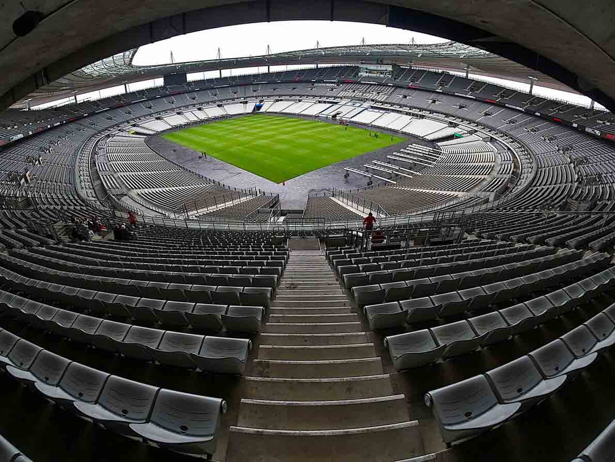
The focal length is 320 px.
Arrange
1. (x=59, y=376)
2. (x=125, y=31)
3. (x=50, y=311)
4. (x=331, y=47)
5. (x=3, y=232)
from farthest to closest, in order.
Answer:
(x=331, y=47), (x=3, y=232), (x=125, y=31), (x=50, y=311), (x=59, y=376)

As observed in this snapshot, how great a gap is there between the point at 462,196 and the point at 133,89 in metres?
68.2

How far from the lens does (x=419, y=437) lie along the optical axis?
3.42 meters

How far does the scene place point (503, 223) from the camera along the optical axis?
14189mm

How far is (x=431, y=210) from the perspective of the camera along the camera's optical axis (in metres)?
21.9

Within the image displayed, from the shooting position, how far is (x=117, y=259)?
10303 millimetres

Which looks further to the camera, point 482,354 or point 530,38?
point 530,38

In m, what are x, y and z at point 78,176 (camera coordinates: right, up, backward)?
(-22.41, 5.32, -32.66)

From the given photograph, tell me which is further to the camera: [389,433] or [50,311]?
[50,311]

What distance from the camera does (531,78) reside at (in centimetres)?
3580

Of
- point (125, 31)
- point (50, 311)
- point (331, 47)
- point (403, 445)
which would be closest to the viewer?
point (403, 445)

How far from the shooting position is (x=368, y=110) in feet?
184

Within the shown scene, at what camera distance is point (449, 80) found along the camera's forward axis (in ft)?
182

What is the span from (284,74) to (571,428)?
8004cm

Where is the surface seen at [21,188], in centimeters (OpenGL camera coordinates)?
(-2277, 342, -2675)

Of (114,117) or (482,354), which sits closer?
(482,354)

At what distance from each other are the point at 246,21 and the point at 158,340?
8.39 metres

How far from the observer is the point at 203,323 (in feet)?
18.3

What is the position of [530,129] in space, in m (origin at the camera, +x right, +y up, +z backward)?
(28.85, 13.06, -40.13)

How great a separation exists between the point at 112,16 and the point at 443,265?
8819mm

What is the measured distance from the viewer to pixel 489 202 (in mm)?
21500

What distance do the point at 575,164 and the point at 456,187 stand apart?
443 inches

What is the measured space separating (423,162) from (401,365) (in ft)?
117
